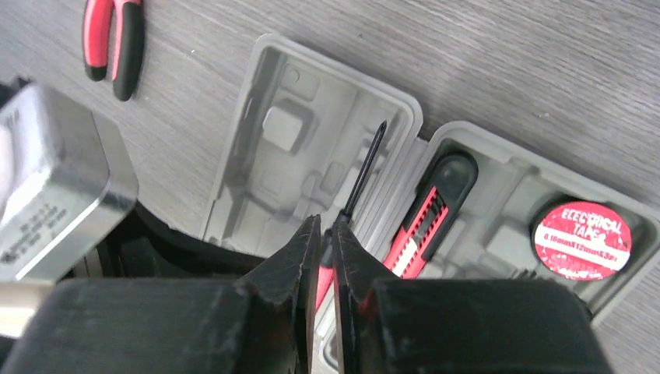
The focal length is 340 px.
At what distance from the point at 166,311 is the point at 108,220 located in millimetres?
80

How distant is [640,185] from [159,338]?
228 mm

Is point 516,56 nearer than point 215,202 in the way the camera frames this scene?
Yes

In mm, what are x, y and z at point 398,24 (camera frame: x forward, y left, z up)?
(206, -41, 100)

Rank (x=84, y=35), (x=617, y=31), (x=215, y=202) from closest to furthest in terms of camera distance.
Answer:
1. (x=617, y=31)
2. (x=215, y=202)
3. (x=84, y=35)

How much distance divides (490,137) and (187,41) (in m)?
0.242

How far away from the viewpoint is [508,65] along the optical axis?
0.187 metres

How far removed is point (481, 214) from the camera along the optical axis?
202mm

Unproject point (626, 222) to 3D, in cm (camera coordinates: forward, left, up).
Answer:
(16.8, -14.9, -1.7)

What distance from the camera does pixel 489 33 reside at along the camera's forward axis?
187 mm

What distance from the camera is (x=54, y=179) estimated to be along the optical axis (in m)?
0.081

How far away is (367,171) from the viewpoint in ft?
0.706

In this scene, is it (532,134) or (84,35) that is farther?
(84,35)

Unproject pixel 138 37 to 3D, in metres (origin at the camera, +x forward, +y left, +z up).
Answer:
(0.282, 0.164, 0.128)

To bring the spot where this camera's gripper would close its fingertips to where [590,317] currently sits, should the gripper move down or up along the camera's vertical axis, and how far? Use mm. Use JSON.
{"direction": "down", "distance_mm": 52}

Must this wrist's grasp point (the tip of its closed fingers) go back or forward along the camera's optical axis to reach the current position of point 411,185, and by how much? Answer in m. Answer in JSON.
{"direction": "forward", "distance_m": 0.051}

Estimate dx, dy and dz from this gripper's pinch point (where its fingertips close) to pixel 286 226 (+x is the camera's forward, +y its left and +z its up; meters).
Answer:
(0.098, 0.030, -0.011)

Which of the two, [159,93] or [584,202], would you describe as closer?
[584,202]

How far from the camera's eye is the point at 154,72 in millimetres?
294

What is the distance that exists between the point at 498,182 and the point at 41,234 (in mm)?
205

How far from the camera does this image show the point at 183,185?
30.9cm

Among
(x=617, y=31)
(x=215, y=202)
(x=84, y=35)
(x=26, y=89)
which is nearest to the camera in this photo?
(x=26, y=89)

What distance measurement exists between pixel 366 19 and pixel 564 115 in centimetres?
12.8

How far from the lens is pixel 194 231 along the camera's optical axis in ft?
1.034

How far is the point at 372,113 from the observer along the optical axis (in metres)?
0.218

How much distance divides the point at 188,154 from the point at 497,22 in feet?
0.835

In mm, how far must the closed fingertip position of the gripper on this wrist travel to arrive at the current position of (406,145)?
79
